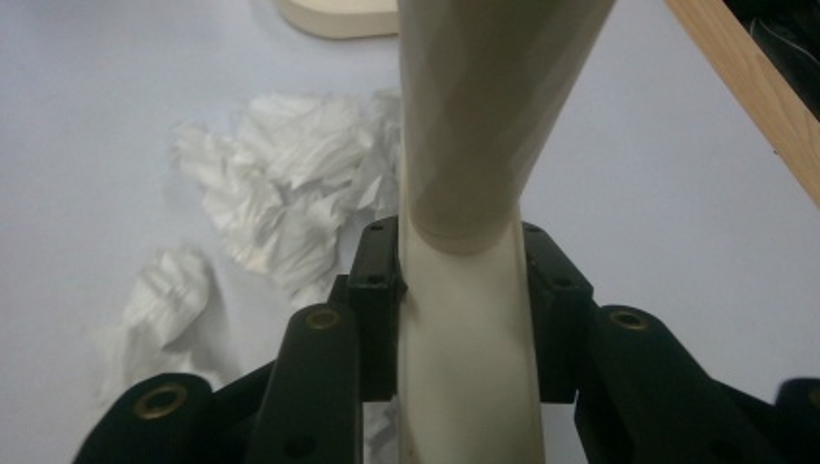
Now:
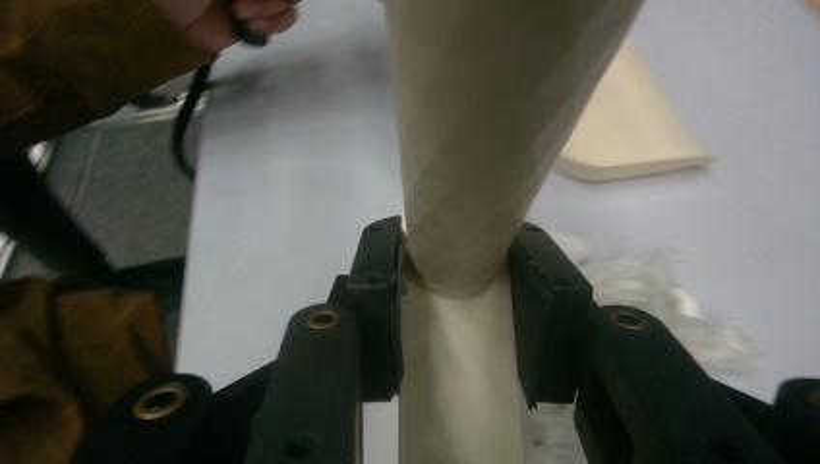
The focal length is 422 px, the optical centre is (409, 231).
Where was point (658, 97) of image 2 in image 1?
out of view
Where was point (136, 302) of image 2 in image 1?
out of view
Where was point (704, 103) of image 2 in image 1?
out of view
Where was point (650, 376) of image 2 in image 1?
on the gripper
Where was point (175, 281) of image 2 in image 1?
out of view
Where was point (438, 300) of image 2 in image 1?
moved
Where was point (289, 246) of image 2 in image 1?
out of view
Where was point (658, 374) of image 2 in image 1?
on the gripper
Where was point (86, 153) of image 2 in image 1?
out of view
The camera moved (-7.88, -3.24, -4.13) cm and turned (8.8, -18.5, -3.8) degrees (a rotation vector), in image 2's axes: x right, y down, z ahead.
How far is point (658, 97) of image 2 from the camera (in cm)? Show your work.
In image 1: out of view, so can't triangulate
Depth ≈ 30.1 cm
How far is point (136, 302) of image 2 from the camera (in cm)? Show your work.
In image 1: out of view, so can't triangulate
Depth ≈ 32.7 cm
